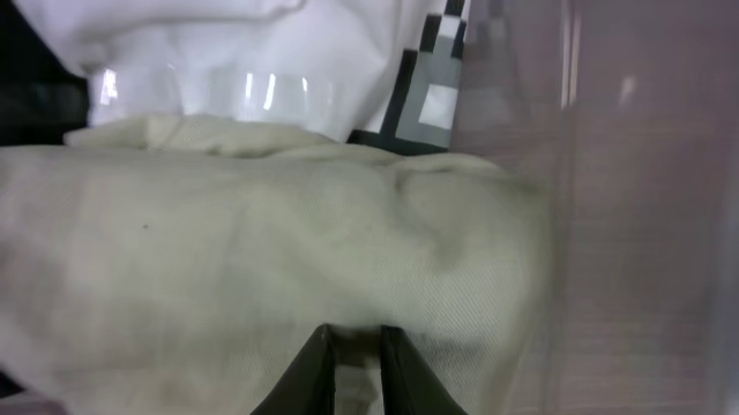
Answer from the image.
What's the z-distance of the spot at column 505, row 152 from the camera?
(A) 71.9 centimetres (B) 140.5 centimetres (C) 36.8 centimetres (D) 18.9 centimetres
D
What's the z-distance of the spot at column 186, row 24 from the camera?
(A) 4.4 centimetres (B) 2.8 centimetres (C) 7.2 centimetres (D) 11.5 centimetres
D
What's the z-distance of the spot at column 494, row 114 from the camera?
(A) 18.6 centimetres (B) 12.1 centimetres
A
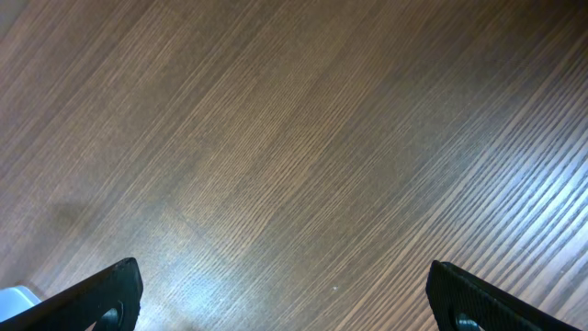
What's the z-distance of the spot at column 560, row 228 from the camera?
(A) 121.7 centimetres (B) 58.1 centimetres (C) 27.8 centimetres (D) 254.6 centimetres
C
What's the z-distance of the spot at column 359, row 119 from the camera?
(A) 30.1 centimetres (B) 20.4 centimetres
A
What's the z-distance of the spot at column 483, row 82 from the camera?
(A) 28.8 centimetres (B) 13.9 centimetres
A
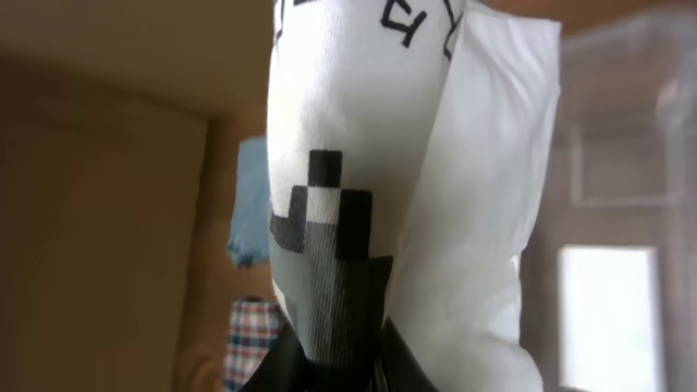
What's the z-distance of the spot at column 131, row 223 from the camera?
(A) 22.4 centimetres (B) 42.8 centimetres (C) 11.7 centimetres (D) 81.7 centimetres
D
What's the z-distance of the spot at column 207, row 175 from the camera?
(A) 88.4 centimetres (B) 166.9 centimetres
A
What's the z-distance of the spot at column 75, row 265 from the camera?
(A) 239.7 centimetres (B) 162.6 centimetres (C) 110.2 centimetres (D) 74.8 centimetres
D
